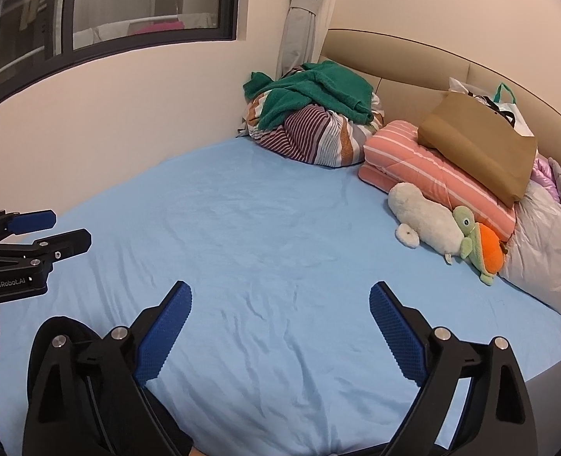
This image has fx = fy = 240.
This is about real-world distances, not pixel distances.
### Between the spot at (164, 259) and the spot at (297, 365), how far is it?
roughly 37.5 centimetres

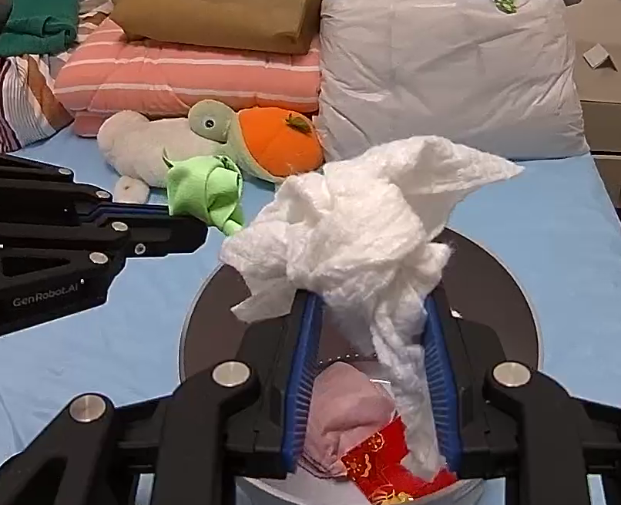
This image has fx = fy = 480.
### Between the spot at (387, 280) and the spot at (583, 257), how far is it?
roughly 67.8 centimetres

